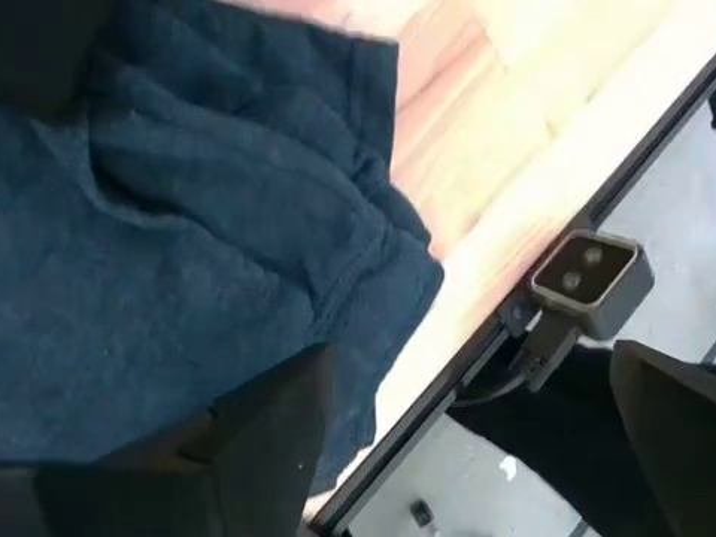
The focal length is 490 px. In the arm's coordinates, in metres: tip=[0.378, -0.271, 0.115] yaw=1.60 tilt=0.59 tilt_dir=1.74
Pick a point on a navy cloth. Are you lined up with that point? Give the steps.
Navy cloth: at (187, 237)
Spot straight below the gripper: (344, 286)
Error right in the picture: about -0.046 m
Error up in the picture: about 0.021 m
Picture right, in the arm's axes = (cos(yaw), sin(yaw)) = (cos(1.60), sin(1.60)) = (-0.029, 1.000)
Picture up, in the arm's axes = (-sin(yaw), cos(yaw)) = (-1.000, -0.029)
Move = error right * picture right + error up * picture up = -0.046 * (-0.029, 1.000) + 0.021 * (-1.000, -0.029) = (-0.020, -0.047) m
Goal = tip + move = (0.378, -0.271) + (-0.020, -0.047) = (0.358, -0.318) m
Length of the move = sqrt((-0.020)^2 + (-0.047)^2) = 0.051 m
Lined up (within 0.02 m)? 0.051 >= 0.02, so no
